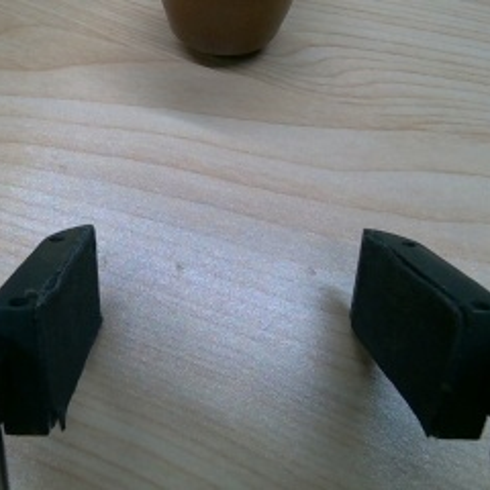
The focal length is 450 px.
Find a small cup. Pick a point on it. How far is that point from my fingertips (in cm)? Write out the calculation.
Where the fingertips would meet: pixel (226, 270), depth ≈ 11.2 cm
Small cup: pixel (225, 27), depth ≈ 13.4 cm
Forward = object depth − fingertip depth = 13.4 − 11.2 = 2.2 cm
Right of the fingertips ≈ 0.2 cm
Down from the fingertips ≈ -7.2 cm
Total distance = √(forward² + right² + down²) = √(2.2² + 0.2² + (-7.2)²) = 7.5 cm
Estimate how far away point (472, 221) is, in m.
0.12
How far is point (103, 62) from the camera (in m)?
0.15
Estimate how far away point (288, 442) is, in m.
0.09
